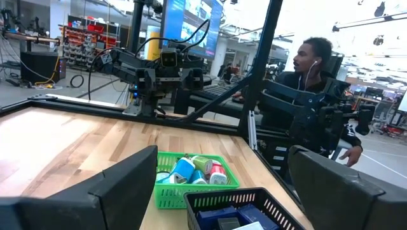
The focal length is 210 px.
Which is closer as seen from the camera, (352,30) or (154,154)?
(154,154)

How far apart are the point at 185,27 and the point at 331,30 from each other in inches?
164.89

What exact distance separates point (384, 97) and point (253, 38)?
2.99m

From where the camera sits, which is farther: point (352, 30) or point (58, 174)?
point (352, 30)

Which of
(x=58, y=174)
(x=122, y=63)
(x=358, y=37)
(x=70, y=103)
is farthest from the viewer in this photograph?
(x=358, y=37)

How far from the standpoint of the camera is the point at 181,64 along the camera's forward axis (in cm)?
60.2

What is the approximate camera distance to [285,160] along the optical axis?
0.84 m

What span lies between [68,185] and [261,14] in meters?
4.05

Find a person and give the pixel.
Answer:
(315, 76)

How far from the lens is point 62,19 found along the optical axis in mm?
3753

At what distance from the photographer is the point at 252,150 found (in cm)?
68.4

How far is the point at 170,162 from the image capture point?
422 mm

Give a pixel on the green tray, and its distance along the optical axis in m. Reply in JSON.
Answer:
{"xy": [167, 195], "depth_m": 0.331}

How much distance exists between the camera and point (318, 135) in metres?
0.83

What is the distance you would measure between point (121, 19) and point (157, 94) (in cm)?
376.7

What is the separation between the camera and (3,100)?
8.817 ft

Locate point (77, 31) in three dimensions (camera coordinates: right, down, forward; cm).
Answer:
(-239.8, -160.2, 383.6)

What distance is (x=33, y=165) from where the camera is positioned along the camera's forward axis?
385 mm

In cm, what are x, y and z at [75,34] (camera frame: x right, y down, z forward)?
(-245.4, -156.0, 385.0)
